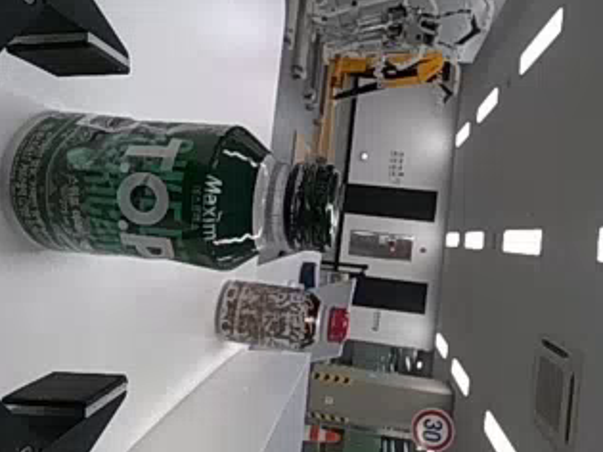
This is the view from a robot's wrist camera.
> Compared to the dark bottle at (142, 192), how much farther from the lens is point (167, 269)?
175 millimeters
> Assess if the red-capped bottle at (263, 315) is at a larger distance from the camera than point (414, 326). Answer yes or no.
no
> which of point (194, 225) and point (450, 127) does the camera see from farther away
point (450, 127)
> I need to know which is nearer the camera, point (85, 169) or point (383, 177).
point (85, 169)
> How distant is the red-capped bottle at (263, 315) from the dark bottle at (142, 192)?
300 millimeters
